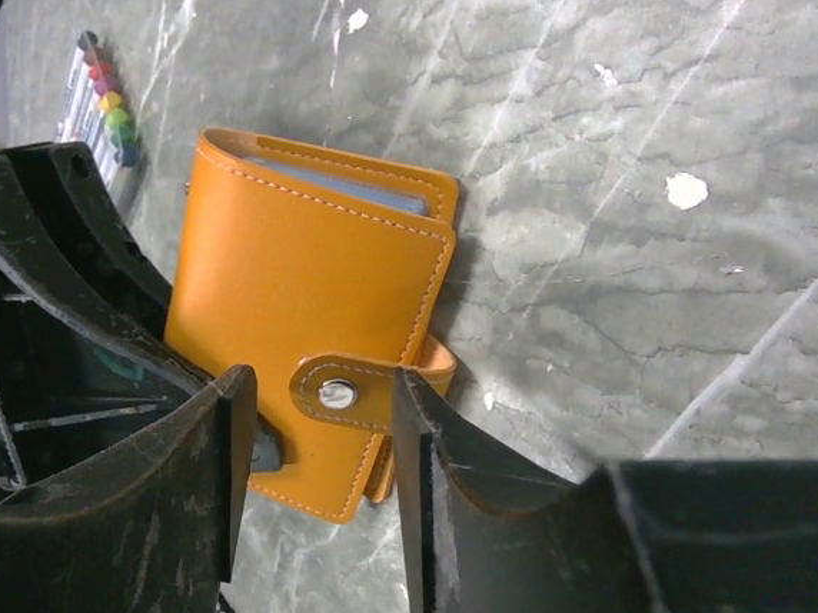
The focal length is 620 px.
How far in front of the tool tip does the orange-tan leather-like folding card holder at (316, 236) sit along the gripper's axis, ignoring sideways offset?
~3.3 cm
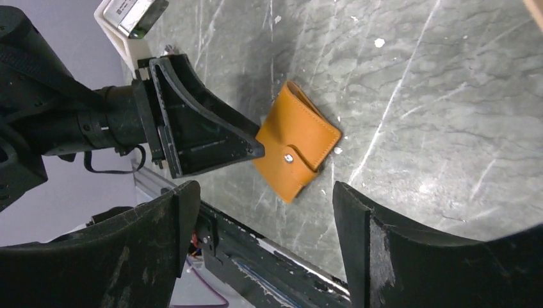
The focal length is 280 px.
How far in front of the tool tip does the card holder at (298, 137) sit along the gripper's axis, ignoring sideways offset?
~10.1 cm
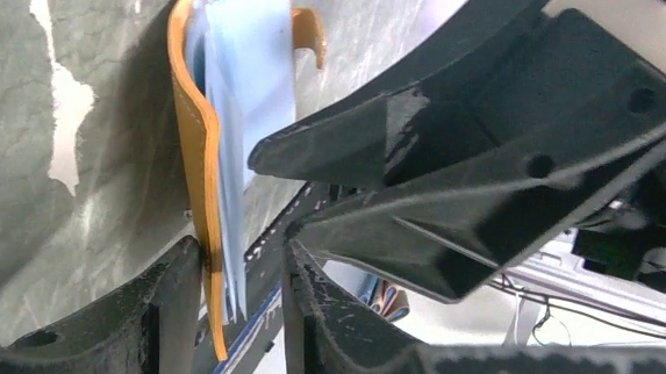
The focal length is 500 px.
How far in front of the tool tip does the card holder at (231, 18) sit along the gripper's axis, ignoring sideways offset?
~8.9 cm
